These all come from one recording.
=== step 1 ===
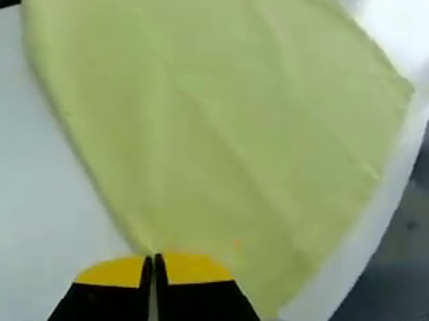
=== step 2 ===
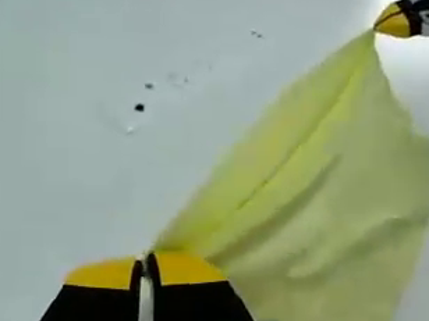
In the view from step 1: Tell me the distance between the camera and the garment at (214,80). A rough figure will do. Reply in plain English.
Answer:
I'd estimate 18 centimeters.
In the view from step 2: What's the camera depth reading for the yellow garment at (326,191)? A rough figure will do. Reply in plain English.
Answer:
It's about 27 centimeters away.
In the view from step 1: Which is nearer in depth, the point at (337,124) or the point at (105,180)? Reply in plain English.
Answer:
That's the point at (105,180).
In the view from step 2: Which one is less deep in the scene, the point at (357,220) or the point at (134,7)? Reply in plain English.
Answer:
The point at (357,220) is nearer the lens.
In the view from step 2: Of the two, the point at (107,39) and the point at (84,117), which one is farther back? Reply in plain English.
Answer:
That would be the point at (107,39).
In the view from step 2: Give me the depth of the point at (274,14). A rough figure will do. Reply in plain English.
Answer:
About 47 centimeters from the camera.
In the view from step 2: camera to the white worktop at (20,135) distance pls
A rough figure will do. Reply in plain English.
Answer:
Around 24 centimeters.
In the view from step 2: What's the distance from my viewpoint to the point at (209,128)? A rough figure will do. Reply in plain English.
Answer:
Depth: 29 centimeters.
